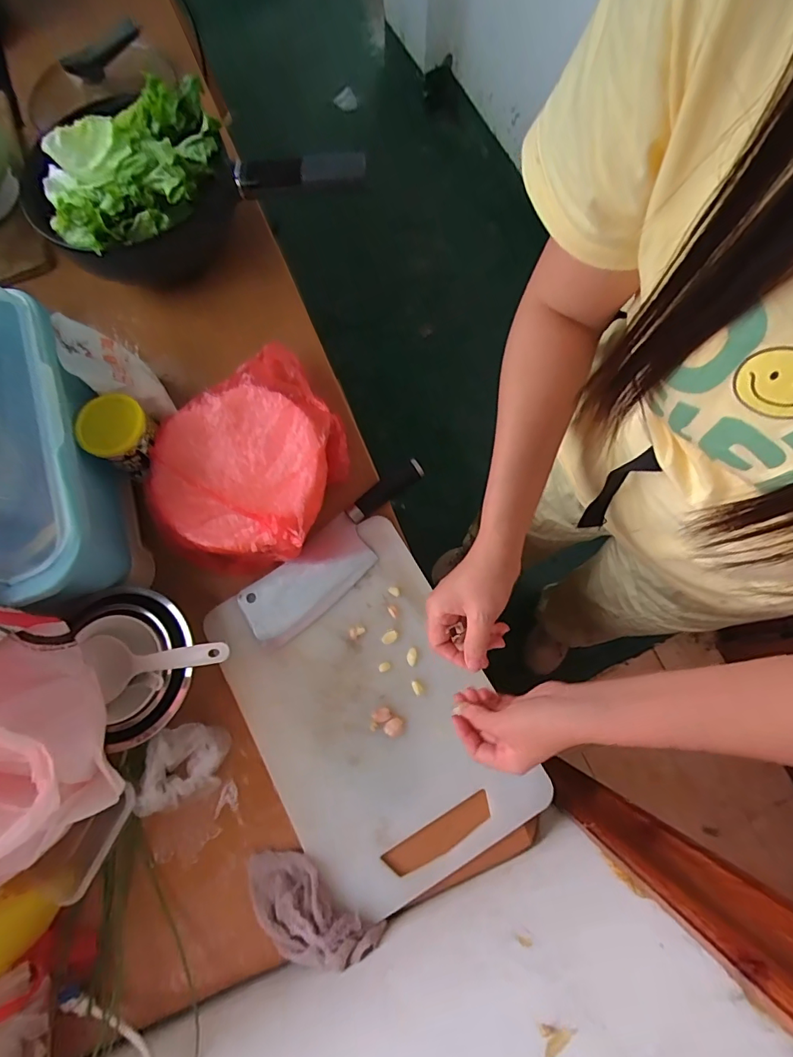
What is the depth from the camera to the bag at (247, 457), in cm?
58.6
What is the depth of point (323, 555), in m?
0.594
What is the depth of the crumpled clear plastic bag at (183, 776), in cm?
51.8
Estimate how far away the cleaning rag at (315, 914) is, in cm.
48.2
